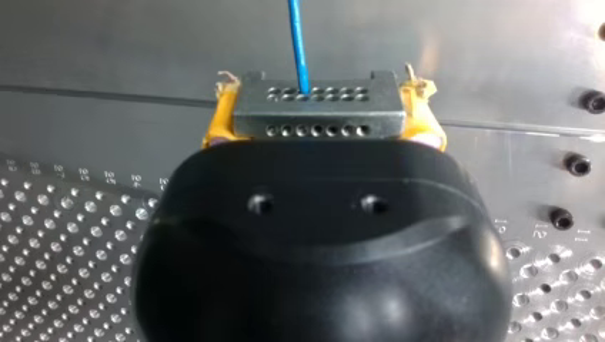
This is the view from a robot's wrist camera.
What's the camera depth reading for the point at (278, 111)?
About 11.8 cm

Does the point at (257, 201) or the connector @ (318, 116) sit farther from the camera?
The connector @ (318, 116)

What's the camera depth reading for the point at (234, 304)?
About 6.8 cm

